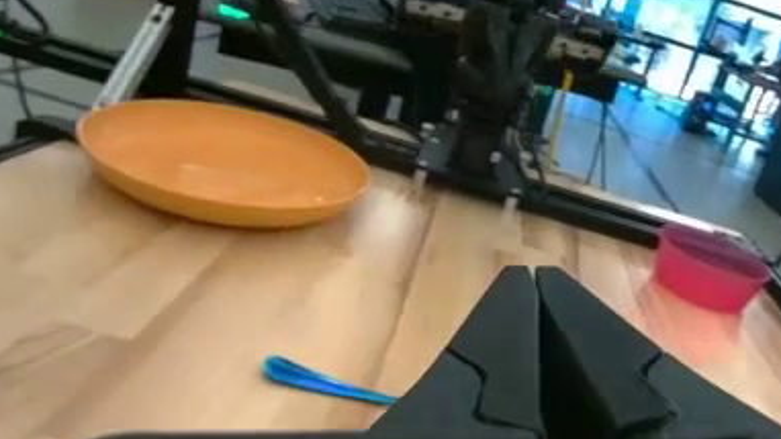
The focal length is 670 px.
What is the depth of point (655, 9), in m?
5.590
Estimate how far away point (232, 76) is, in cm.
86.9
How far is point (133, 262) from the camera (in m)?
0.438
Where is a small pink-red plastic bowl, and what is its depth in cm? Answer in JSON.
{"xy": [710, 270], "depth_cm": 65.2}
